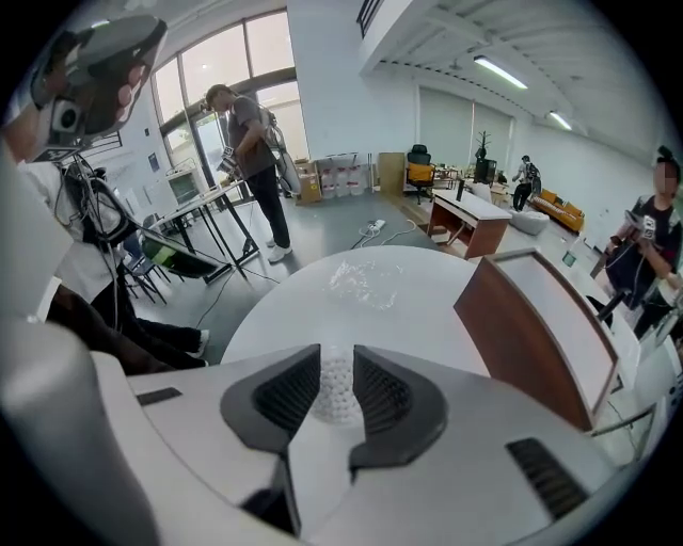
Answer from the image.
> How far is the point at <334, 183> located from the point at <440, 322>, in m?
3.314 metres
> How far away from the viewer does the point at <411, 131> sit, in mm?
2741 millimetres
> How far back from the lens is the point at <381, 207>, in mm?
2420 millimetres
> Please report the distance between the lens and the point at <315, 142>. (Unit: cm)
280.6 centimetres
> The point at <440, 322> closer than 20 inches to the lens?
Yes
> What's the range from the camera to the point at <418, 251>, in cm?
33.4 centimetres
